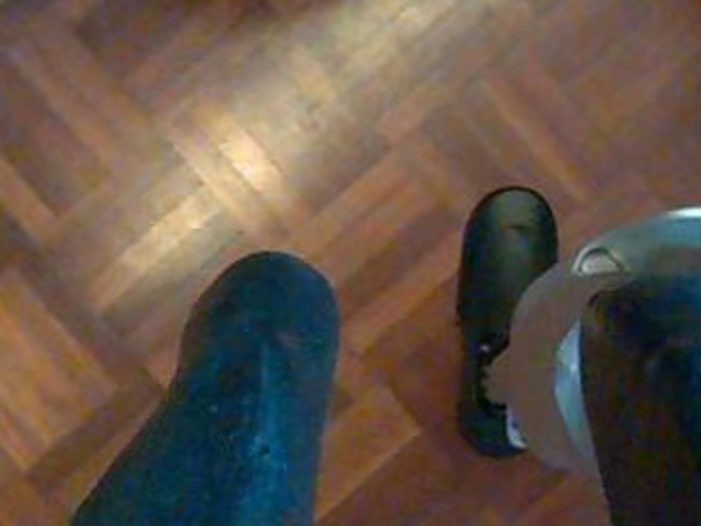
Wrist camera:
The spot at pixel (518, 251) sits 0.604 m from the camera.
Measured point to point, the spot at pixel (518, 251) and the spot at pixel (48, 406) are 0.367 m apart.
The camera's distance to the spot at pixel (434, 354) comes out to 0.645 m.
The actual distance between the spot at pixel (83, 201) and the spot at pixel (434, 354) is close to 0.285 m.
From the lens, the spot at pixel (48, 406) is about 0.661 m away.
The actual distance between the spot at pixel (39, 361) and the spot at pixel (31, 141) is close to 0.164 m.
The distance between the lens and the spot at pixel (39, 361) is 0.661 m.
